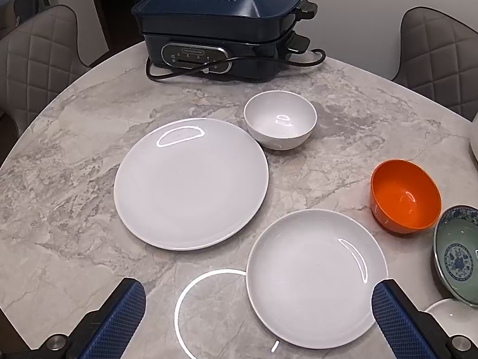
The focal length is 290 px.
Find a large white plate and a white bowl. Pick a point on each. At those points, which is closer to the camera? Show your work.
Large white plate: pixel (191, 183), depth ≈ 40.6 cm
White bowl: pixel (280, 118), depth ≈ 44.8 cm
Depths: 40.6 < 44.8
Closer to the camera: large white plate
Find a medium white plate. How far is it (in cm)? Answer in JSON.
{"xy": [314, 267], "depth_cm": 34.7}
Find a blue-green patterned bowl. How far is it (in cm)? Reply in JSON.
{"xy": [471, 259], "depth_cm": 33.8}
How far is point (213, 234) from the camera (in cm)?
36.6
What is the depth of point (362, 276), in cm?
34.1
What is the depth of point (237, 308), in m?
0.320
